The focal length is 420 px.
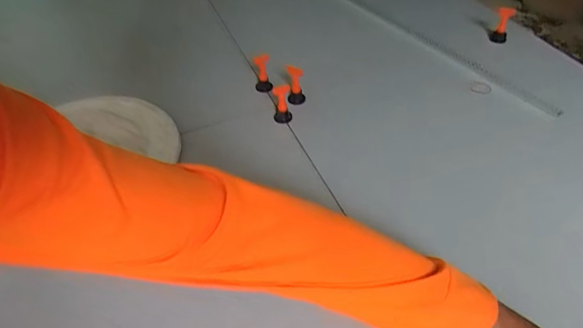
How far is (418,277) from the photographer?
38.5cm

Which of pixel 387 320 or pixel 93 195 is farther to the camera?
pixel 387 320

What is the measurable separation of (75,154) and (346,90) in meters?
0.676

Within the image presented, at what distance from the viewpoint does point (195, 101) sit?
0.919 meters

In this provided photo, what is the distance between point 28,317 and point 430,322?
43.0 cm

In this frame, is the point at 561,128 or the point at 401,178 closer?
the point at 561,128

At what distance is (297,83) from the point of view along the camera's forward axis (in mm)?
772

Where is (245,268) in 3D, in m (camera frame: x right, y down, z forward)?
(-0.037, 0.083, 0.333)

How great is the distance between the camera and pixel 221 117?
867mm

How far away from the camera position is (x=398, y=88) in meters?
0.870

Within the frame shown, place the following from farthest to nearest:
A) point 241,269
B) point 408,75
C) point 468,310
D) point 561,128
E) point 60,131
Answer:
1. point 408,75
2. point 561,128
3. point 468,310
4. point 241,269
5. point 60,131

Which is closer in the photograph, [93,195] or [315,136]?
[93,195]

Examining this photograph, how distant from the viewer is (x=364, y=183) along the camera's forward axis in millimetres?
892

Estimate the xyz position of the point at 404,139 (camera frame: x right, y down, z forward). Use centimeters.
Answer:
(23.9, -5.2, 88.9)

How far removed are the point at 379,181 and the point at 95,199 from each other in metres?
0.684

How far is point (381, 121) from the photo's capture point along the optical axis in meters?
0.913

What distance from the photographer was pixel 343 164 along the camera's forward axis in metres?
0.866

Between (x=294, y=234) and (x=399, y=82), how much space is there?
609mm

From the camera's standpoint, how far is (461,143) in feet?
2.653

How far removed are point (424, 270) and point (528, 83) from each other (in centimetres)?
58.3

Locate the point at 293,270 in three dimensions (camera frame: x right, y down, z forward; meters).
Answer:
(0.001, 0.088, 0.348)

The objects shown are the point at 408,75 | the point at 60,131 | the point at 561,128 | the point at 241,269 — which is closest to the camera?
the point at 60,131

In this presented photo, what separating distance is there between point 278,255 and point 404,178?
0.574m
